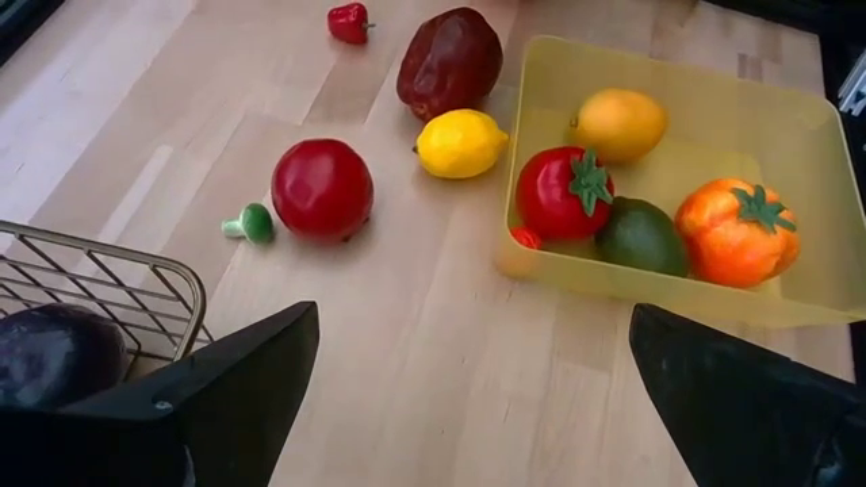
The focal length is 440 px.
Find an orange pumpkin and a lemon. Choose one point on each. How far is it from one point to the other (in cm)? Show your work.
Orange pumpkin: at (735, 222), depth ≈ 30.0 cm
Lemon: at (462, 140), depth ≈ 31.9 cm
Offset in the image plane ≈ 19.8 cm
Depth offset = 31.9 - 30.0 = 1.9 cm
Distance = √(offset in the image plane² + depth offset²) = √(19.8² + 1.9²) = 19.9 cm
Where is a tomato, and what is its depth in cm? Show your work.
Position in the image: (322, 181)
Edge pixels: (271, 191), (372, 191)
Apparent size = 372 - 271 = 101 px
Actual size ≈ 6.6 cm
Distance from the camera = focal length × actual size / apparent size = 440 × 6.6 / 101 = 28.8 cm
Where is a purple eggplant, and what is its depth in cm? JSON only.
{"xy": [61, 342], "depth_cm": 21.4}
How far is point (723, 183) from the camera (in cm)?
31.8
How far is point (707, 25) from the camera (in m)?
0.47
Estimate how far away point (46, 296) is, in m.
0.29
